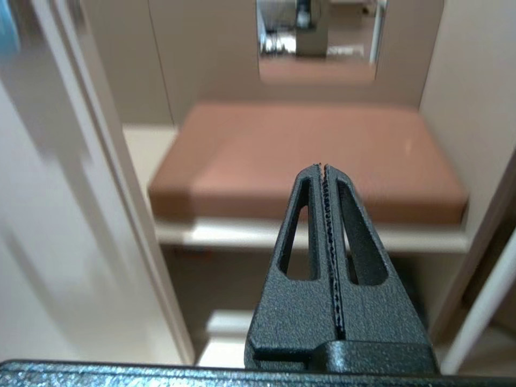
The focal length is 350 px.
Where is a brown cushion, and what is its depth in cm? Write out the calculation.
Location: (244, 147)
Edge pixels: (163, 160), (449, 165)
Apparent size = sqrt((449 - 163)^2 + (165 - 160)^2) = 286 px
True size: about 66.3 cm
Depth = focal length * true size / apparent size = 350 * 66.3 / 286 = 81.1 cm
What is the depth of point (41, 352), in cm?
83.8
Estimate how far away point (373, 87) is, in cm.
102.4
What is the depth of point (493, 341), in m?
0.994
